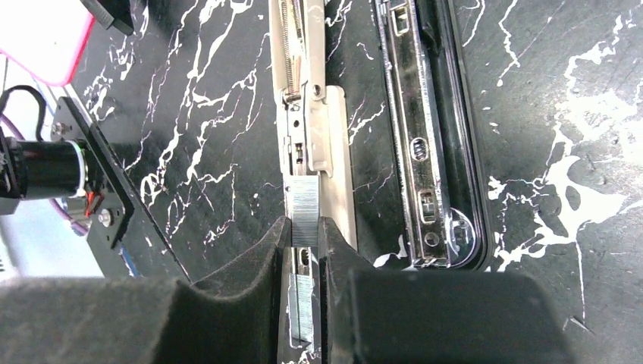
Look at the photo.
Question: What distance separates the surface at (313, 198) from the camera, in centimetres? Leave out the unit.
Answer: 14.9

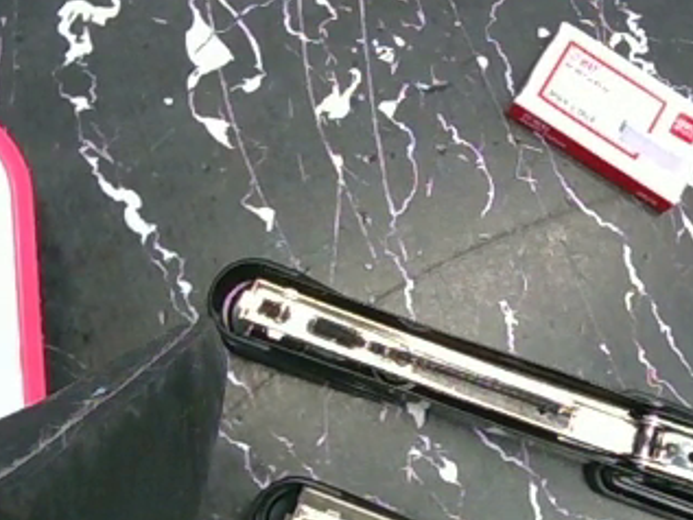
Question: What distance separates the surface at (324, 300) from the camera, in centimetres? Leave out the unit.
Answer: 29.9

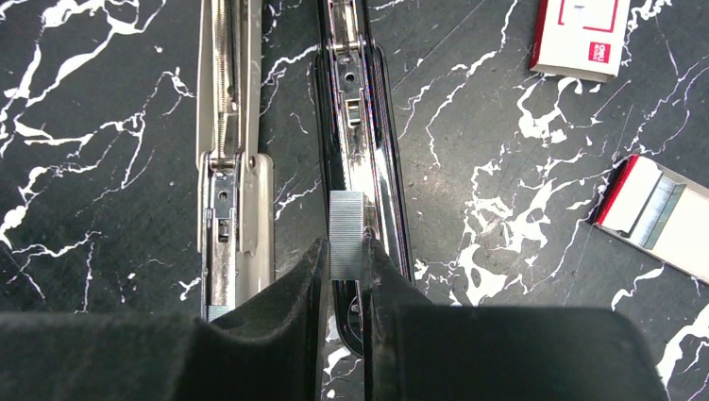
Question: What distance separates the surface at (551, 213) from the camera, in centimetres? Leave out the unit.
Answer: 20.2

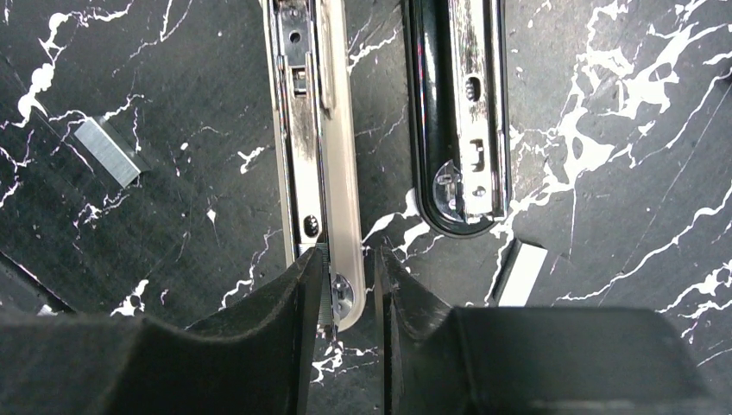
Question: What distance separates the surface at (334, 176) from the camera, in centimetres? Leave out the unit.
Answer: 15.7

